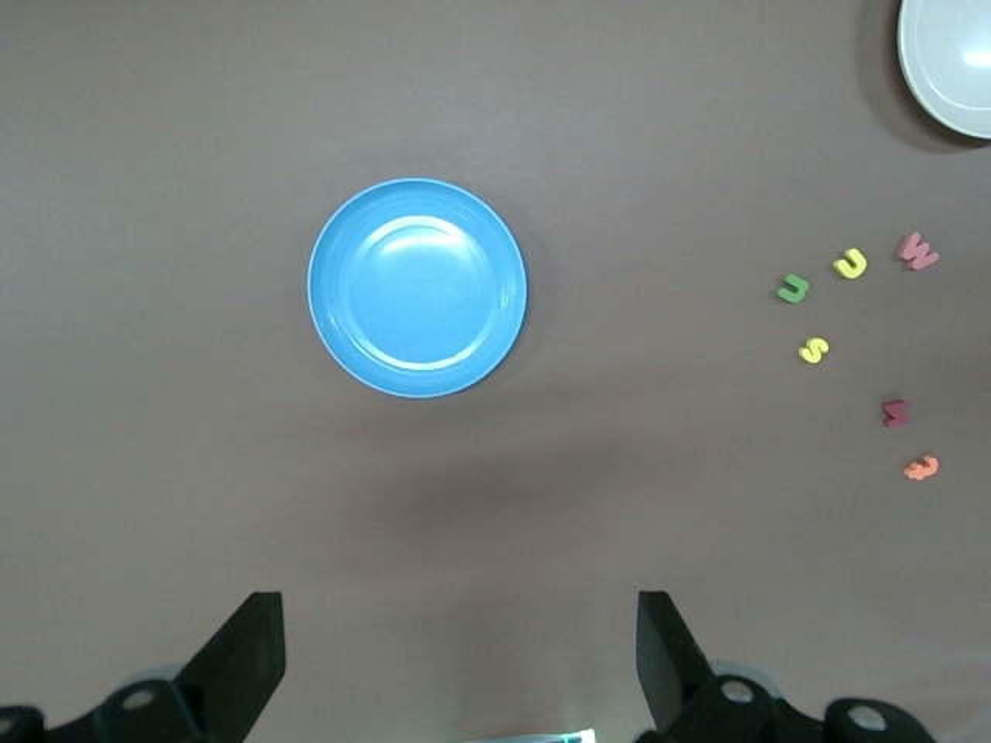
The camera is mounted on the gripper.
The horizontal and vertical correction to target the blue plate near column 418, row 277 is 66 millimetres to the left and 121 millimetres up.
The along-axis distance from the fingertips to the blue plate works out to 407 millimetres.
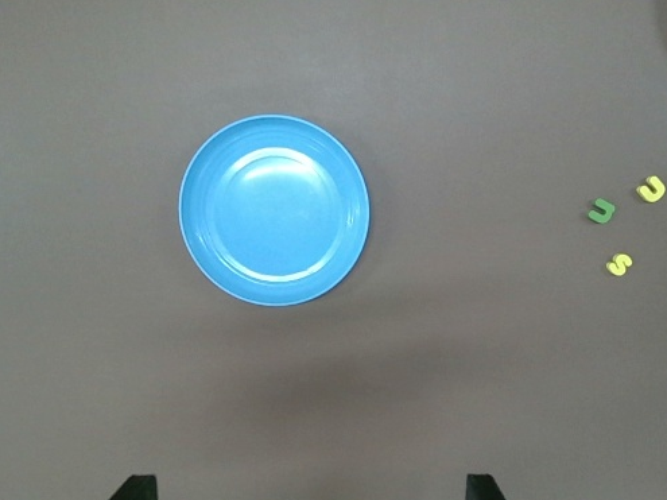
The horizontal and vertical correction to target the blue plate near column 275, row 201 is 66 millimetres to the left and 121 millimetres up.
The along-axis distance from the fingertips to the blue plate works out to 407 millimetres.
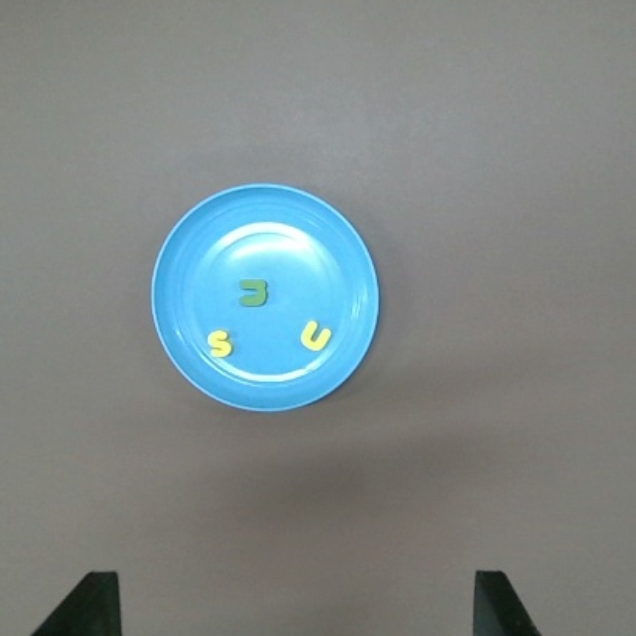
The horizontal and vertical correction to target the blue plate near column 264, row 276 is 55 millimetres to the left and 101 millimetres up.
The along-axis distance from the fingertips to the blue plate works out to 384 millimetres.
